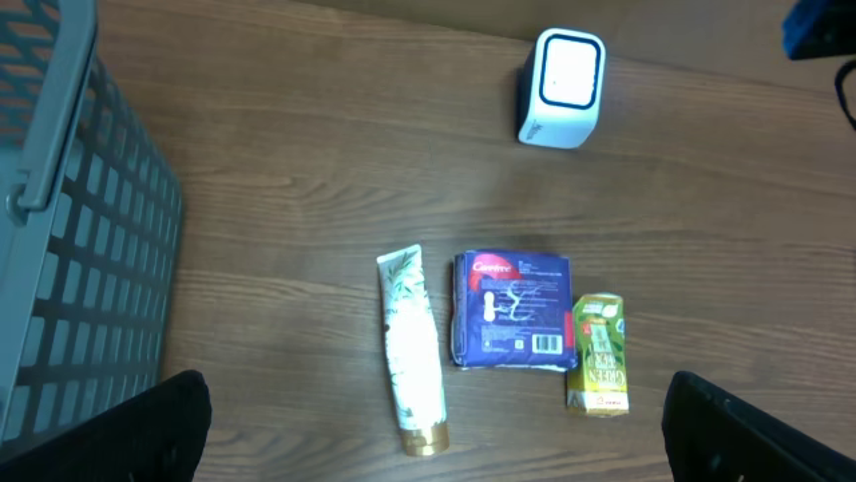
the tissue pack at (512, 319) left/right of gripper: Right.
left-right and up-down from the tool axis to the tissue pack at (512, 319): Right by 0.086 metres, down by 0.202 metres.
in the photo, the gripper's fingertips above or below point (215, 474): Above.
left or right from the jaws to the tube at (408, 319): Left.
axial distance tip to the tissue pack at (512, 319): 0.305 metres.
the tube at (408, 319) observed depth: 0.448 metres.
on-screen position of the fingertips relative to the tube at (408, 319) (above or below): Below.
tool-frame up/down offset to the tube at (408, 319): Down by 0.196 metres.
